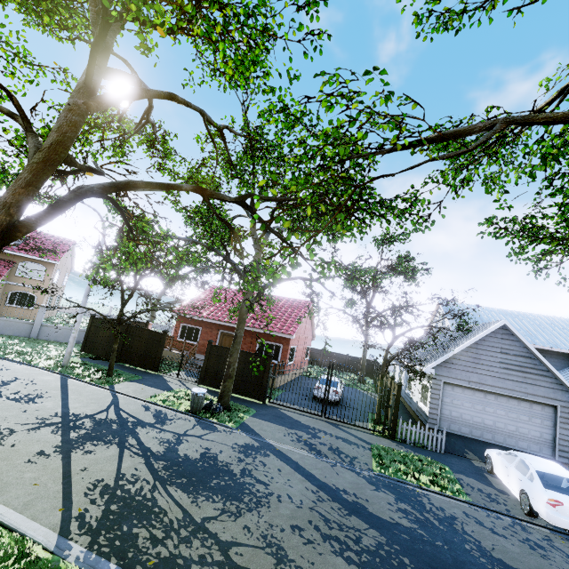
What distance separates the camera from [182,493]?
6742 millimetres

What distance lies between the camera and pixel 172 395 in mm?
13750

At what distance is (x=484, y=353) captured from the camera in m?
14.9

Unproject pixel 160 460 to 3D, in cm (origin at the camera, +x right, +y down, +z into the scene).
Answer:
(-347, 494, 796)

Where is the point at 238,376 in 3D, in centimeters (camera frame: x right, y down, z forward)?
(-258, 518, 1602)

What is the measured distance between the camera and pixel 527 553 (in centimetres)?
705

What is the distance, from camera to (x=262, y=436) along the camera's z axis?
11234 mm

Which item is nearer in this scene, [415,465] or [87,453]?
[87,453]

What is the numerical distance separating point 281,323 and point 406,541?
16.1 meters

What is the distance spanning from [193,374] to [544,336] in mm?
26105

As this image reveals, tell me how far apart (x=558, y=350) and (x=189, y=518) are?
84.1 ft

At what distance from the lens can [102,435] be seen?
8773mm

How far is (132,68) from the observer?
9023 millimetres

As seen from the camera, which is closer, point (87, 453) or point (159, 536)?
point (159, 536)

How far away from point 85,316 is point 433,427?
153 feet

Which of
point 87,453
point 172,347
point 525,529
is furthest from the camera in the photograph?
point 172,347

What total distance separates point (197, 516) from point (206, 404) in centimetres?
682

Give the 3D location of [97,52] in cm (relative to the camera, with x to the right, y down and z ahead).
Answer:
(-398, -494, 604)

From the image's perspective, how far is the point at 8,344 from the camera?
1758 centimetres

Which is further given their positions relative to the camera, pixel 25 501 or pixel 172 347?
pixel 172 347

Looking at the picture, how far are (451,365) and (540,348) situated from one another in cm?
1120

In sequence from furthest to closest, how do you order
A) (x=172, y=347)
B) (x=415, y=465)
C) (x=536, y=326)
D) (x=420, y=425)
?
(x=536, y=326), (x=172, y=347), (x=420, y=425), (x=415, y=465)

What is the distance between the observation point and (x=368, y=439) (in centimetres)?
1289
